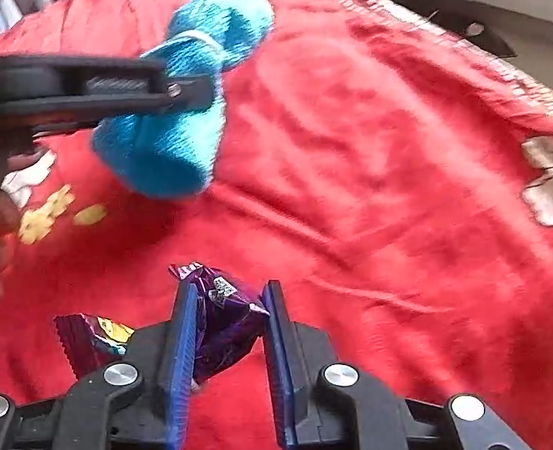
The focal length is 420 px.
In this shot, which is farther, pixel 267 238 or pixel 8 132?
pixel 267 238

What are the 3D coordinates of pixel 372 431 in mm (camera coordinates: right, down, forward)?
(17, 36, 66)

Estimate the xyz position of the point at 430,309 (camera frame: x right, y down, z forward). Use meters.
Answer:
(0.062, 0.034, 0.159)

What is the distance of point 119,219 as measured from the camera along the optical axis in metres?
0.229

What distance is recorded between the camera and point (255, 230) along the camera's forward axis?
7.98 inches

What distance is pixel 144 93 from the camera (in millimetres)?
144

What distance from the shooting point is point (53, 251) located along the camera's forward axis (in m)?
0.222

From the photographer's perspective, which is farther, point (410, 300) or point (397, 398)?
point (410, 300)

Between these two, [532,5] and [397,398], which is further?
[532,5]

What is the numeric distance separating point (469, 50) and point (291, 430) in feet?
0.987

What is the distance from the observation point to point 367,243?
184 mm

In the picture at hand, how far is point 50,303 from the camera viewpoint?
0.199m

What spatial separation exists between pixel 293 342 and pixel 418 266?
9.6 centimetres

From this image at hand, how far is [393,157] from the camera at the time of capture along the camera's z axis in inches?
8.32

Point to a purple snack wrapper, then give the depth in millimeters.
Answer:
(226, 316), 114 millimeters

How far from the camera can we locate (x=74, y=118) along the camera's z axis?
12.4 cm

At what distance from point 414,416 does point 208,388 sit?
0.319 feet

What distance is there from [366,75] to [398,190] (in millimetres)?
107
